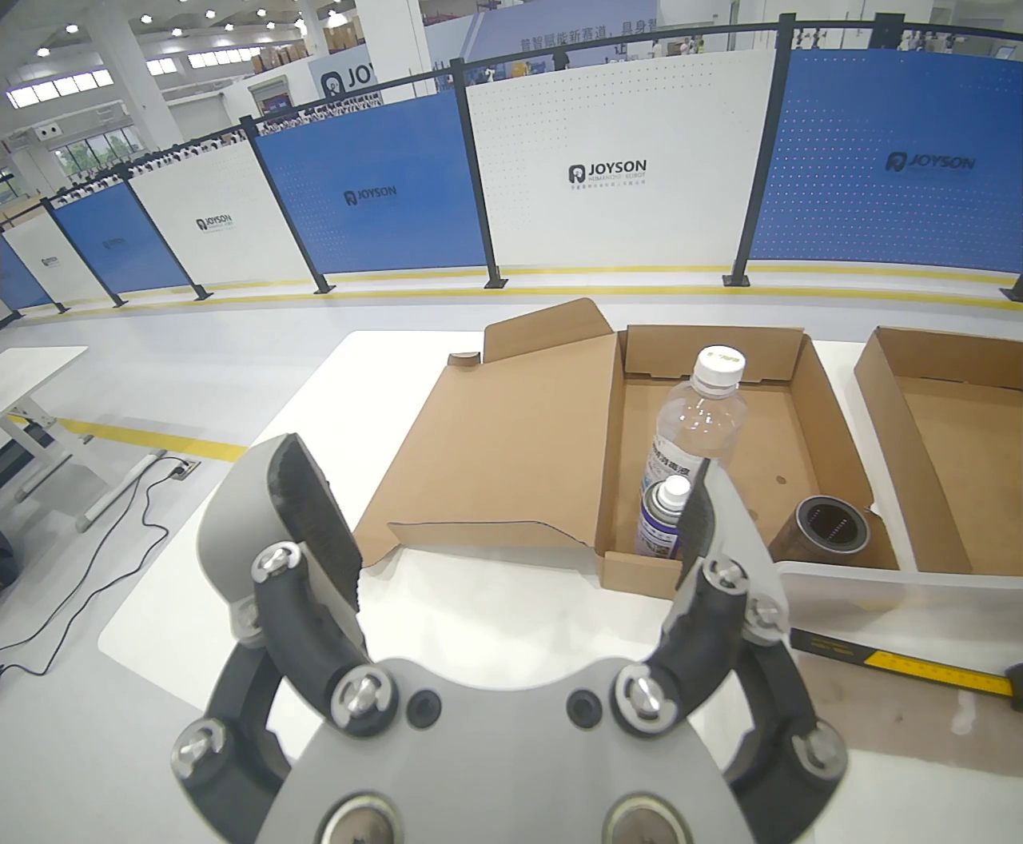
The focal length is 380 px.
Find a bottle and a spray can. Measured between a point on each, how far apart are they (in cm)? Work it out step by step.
Bottle: at (701, 417), depth ≈ 27.3 cm
Spray can: at (662, 502), depth ≈ 27.8 cm
Difference across the image ≈ 6.7 cm
Depth difference = 27.8 − 27.3 = 0.5 cm
Total distance = √(difference across the image² + depth difference²) = √(6.7² + 0.5²) = 6.7 cm
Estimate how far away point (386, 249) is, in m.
2.647
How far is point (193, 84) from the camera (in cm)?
260.0
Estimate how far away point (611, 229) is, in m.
2.182
